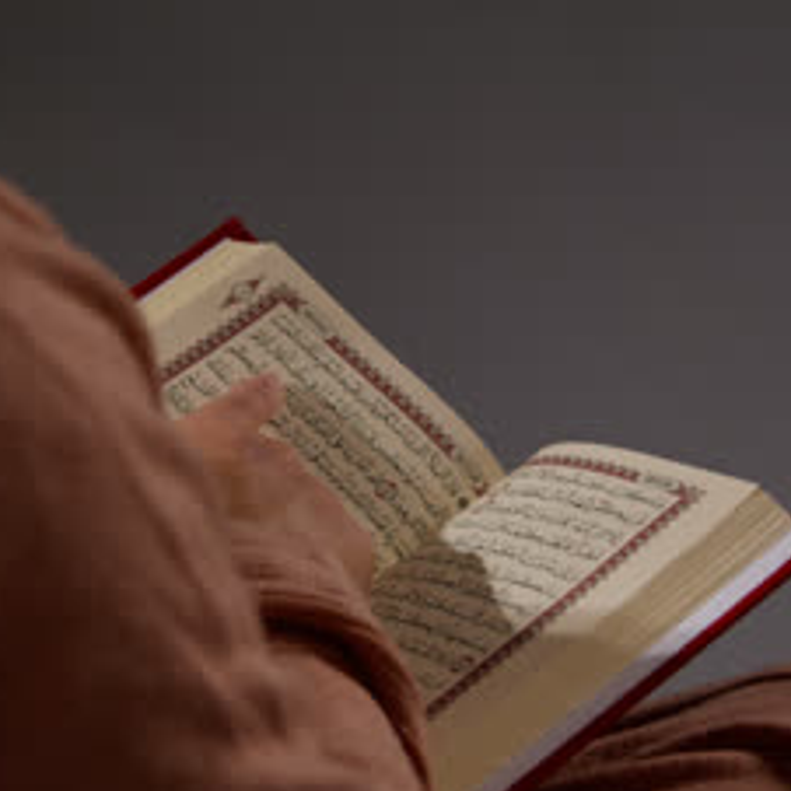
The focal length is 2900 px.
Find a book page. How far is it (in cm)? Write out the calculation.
Position in the image: (533, 558)
Opposite edges: (397, 642), (684, 467)
Size in the image = √((684 - 397)² + (642 - 467)²) = 336 px
True size ≈ 13.0 cm
Depth = focal length × true size / size in the image = 2900 × 13.0 / 336 = 112.2 cm
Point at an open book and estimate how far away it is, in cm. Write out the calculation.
Position in the image: (474, 530)
Opposite edges: (152, 278), (670, 670)
Size in the image = √((670 - 152)² + (670 - 278)²) = 650 px
True size ≈ 25.1 cm
Depth = focal length × true size / size in the image = 2900 × 25.1 / 650 = 112.0 cm
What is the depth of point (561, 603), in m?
1.086
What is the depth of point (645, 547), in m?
1.104
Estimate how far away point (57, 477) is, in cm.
71.9
